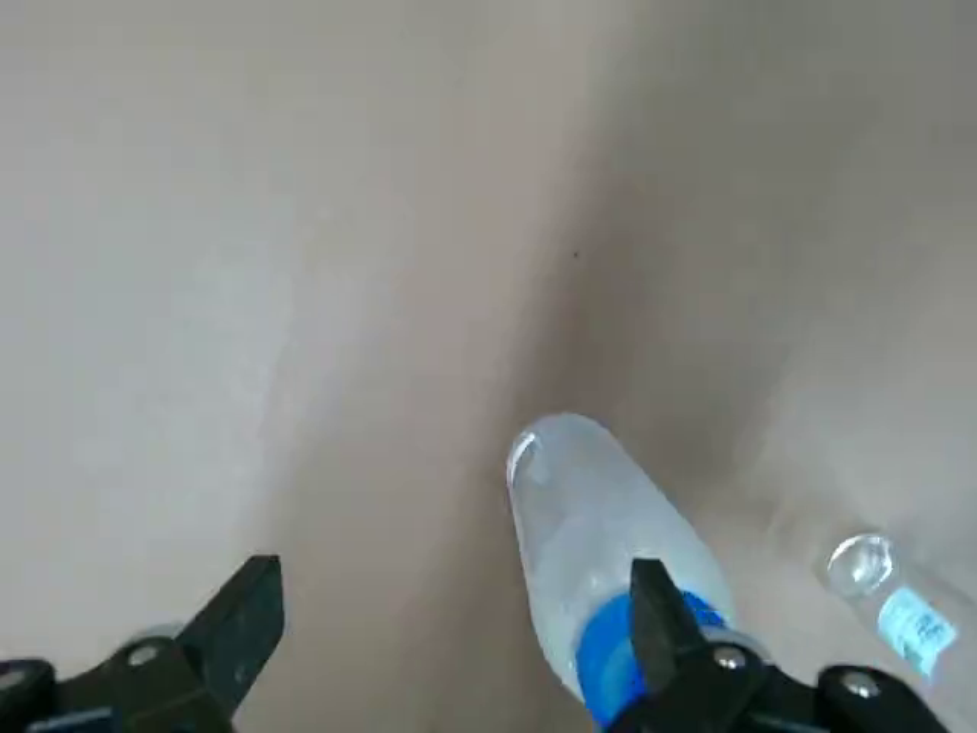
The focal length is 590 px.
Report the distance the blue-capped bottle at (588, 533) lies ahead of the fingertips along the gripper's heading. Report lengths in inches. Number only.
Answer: 3.2
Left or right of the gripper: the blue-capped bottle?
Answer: right
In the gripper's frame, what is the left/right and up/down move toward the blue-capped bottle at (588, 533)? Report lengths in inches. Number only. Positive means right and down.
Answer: (1.8, 0.9)
